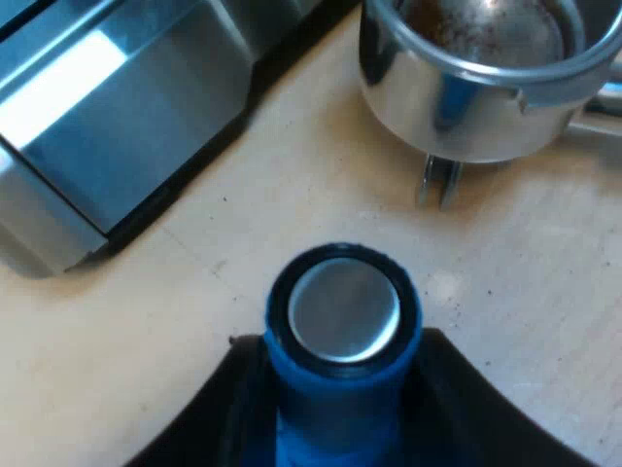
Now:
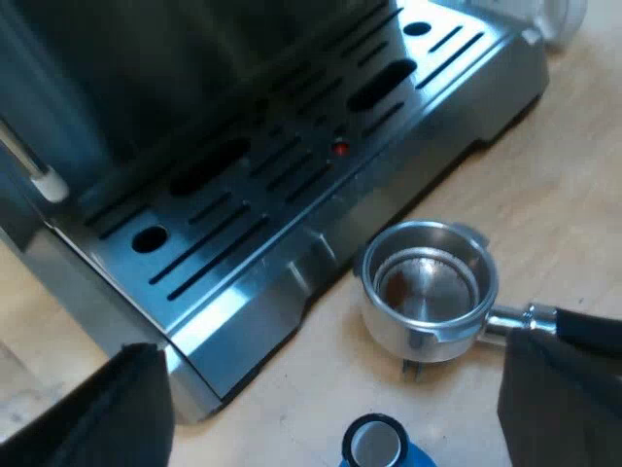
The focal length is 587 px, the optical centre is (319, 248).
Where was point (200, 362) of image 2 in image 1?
[55, 164]
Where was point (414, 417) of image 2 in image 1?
[436, 264]
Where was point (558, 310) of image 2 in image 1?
out of view
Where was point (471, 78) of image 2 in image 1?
out of view
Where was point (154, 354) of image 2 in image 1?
on the gripper
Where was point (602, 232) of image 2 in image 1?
out of view
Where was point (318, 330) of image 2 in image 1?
[278, 128]
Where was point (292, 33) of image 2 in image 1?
out of view
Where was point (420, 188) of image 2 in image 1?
out of view
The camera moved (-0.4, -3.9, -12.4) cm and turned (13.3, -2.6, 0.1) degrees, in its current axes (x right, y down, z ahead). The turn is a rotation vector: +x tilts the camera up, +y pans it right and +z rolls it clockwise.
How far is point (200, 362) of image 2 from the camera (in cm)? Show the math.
Same point in image 1: (55, 164)
Lens distortion: small
Without the rotation = (55, 164) rotated by (-13.3, 2.6, -0.1) degrees = (88, 302)
Shift in x = 88 - 200 = -112 px
Pixels from centre = 88 - 319 = -231 px
Depth = (focal length * move right - pixels from centre * move ahead) / shift = (587 * (-0.4) - (-231) * (-12.4)) / (-112) = (-234.8 - 2864.4) / (-112) = -3099.2 / (-112) = 27.7 cm
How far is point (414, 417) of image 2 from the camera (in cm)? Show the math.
Same point in image 1: (436, 264)
Lens distortion: small
Without the rotation = (436, 264) rotated by (-13.3, 2.6, -0.1) degrees = (469, 404)
Shift in x = 469 - 414 = 55 px
Pixels from centre = 469 - 319 = 150 px
Depth = (focal length * move right - pixels from centre * move ahead) / shift = (587 * (-0.4) - 150 * (-12.4)) / 55 = (-234.8 - (-1860)) / 55 = 1625.2 / 55 = 29.5 cm
